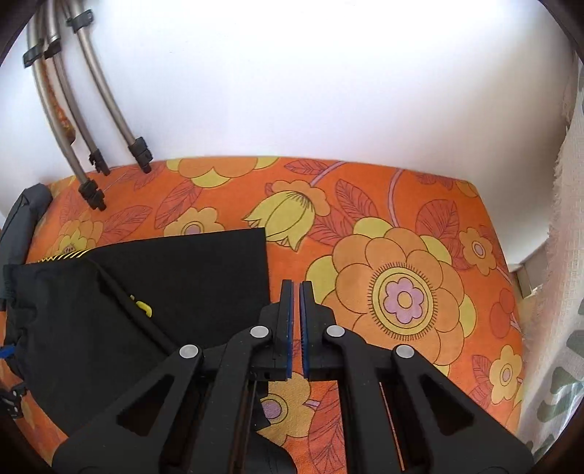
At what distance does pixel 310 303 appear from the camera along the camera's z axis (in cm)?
9.6

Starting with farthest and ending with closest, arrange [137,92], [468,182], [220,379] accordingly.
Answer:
[468,182] → [137,92] → [220,379]

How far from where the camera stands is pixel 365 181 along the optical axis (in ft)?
0.840

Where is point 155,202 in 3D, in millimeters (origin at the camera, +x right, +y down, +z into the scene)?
(-170, -34, 239)

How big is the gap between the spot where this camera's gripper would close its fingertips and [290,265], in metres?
0.067

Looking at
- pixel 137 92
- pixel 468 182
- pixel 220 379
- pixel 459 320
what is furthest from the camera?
pixel 468 182

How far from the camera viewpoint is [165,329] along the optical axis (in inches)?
5.91

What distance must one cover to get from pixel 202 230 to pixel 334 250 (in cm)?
13.2

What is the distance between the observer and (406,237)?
0.212 meters

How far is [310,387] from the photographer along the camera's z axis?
13.8cm

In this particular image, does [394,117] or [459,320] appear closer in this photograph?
[459,320]

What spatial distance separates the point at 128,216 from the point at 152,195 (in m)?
0.041

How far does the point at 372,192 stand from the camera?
246 millimetres

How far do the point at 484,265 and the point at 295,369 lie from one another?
234 millimetres

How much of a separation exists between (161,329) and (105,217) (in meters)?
0.195

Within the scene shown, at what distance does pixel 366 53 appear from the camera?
159 millimetres

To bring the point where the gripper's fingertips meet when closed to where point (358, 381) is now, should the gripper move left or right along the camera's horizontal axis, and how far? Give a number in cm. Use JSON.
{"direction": "right", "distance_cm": 1.7}

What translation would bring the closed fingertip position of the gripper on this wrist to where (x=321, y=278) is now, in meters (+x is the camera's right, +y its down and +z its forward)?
(0.023, 0.005, 0.059)

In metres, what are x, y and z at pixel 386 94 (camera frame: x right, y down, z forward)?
(0.100, -0.145, 0.193)

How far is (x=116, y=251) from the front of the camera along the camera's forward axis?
0.604 feet

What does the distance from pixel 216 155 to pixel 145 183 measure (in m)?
0.109

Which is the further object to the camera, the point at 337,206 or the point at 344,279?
the point at 337,206

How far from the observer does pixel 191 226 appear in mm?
220

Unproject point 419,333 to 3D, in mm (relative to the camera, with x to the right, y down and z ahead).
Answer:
(109, 89, 157)

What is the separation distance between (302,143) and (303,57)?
0.110 meters

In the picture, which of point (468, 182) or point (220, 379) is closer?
point (220, 379)

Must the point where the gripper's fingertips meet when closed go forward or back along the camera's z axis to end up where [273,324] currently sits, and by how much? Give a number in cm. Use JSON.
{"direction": "back", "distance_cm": 4.5}
